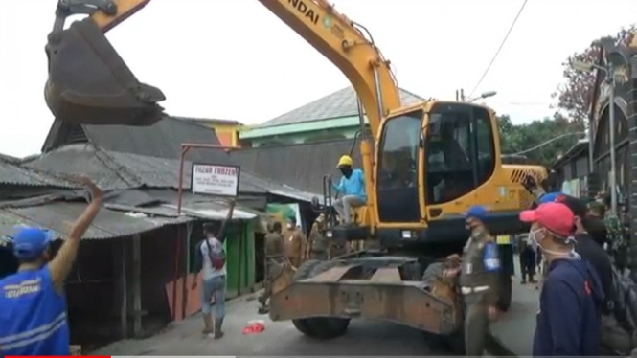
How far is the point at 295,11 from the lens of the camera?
11297 millimetres

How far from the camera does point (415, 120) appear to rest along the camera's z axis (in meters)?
10.1

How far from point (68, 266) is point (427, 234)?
631 cm

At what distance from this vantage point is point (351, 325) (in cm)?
1223

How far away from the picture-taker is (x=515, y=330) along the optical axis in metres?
11.2

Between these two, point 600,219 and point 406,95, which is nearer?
point 600,219

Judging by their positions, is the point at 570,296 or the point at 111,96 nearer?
the point at 570,296

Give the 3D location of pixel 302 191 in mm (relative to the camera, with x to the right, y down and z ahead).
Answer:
(-535, 425, 25391)

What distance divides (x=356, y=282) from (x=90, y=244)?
17.9ft

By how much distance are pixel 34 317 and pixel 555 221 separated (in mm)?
2883

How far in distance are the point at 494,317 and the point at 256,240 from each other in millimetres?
11749

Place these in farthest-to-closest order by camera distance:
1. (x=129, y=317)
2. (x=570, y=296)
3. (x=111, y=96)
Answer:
(x=129, y=317) > (x=111, y=96) > (x=570, y=296)

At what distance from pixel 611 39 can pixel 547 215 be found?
6.56 metres

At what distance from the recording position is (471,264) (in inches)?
314

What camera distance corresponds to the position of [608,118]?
36.0 feet

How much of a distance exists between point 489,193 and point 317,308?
9.69 ft

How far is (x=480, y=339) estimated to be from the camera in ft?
26.7

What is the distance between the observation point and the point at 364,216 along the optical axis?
10.8 m

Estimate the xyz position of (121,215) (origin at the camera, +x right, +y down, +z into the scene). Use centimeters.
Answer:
(-311, 58, 1216)

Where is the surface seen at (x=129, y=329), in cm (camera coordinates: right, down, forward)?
(-298, 239, 1221)

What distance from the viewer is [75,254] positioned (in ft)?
14.7

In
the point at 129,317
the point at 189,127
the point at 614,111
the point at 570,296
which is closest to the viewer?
the point at 570,296
